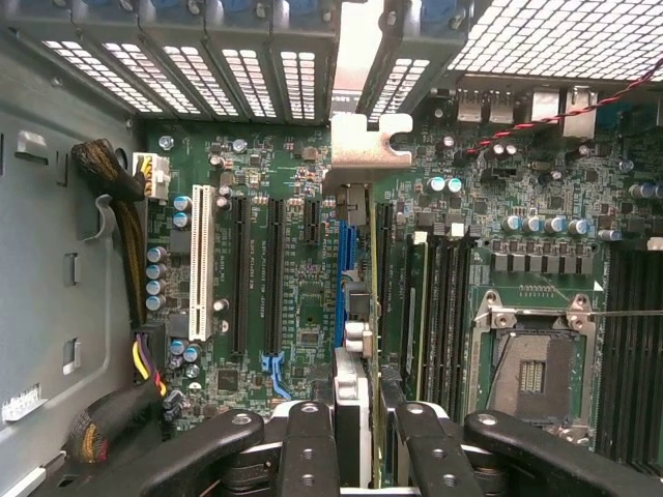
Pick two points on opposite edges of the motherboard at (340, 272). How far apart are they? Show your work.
Physical span ≈ 27.1 cm
Edge pixels: (150, 265), (608, 282)
Span in pixels = √((608 − 150)² + (282 − 265)²) = 458 px
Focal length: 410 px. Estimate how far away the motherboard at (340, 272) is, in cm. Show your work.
Depth = focal length × physical span ÷ span in pixels = 410 × 27.1 ÷ 458 = 24.3 cm
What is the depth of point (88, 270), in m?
0.190
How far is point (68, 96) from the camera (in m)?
0.168
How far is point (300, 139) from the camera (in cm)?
23.5
